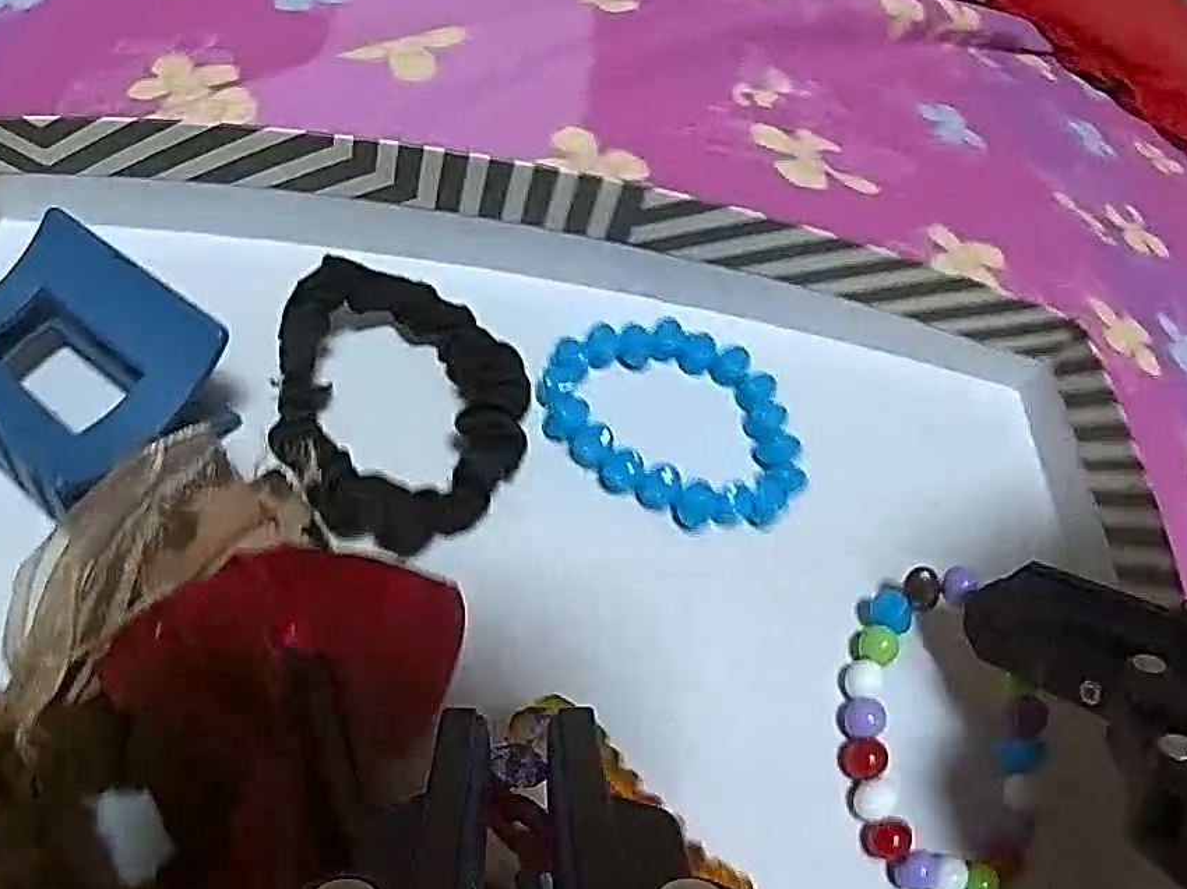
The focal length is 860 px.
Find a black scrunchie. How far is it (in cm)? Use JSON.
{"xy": [400, 517], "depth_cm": 17.2}
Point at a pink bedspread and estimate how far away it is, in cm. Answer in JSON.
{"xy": [718, 95], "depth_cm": 29.8}
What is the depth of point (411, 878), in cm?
8.7
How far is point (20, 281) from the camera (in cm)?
16.4
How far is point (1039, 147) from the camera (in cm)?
36.7
